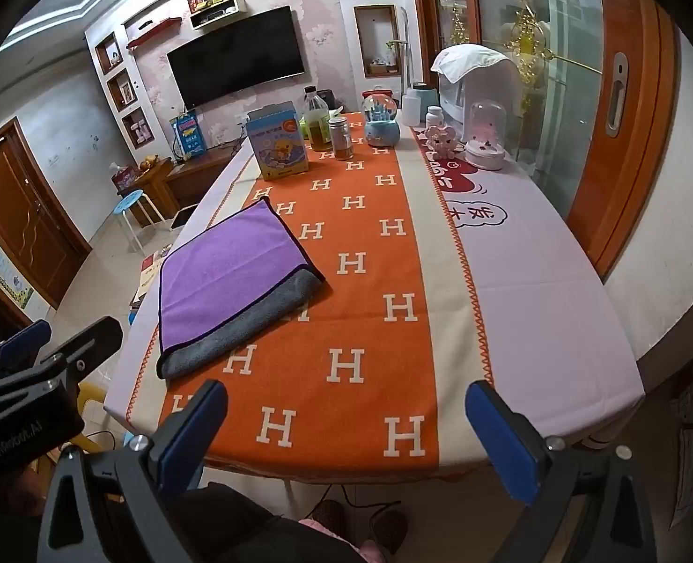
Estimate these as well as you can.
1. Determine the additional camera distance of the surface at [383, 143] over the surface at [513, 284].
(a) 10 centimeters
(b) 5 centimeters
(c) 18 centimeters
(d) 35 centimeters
(d) 35 centimeters
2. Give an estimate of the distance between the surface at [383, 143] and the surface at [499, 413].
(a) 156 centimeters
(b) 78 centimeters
(b) 78 centimeters
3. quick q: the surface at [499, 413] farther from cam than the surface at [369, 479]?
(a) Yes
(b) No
(b) No
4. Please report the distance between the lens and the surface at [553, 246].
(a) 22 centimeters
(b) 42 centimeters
(b) 42 centimeters
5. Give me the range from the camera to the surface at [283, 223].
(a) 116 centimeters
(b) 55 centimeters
(b) 55 centimeters
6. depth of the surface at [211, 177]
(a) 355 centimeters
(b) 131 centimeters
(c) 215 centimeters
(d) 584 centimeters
(c) 215 centimeters
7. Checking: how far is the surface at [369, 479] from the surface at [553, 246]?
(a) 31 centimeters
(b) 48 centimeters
(b) 48 centimeters
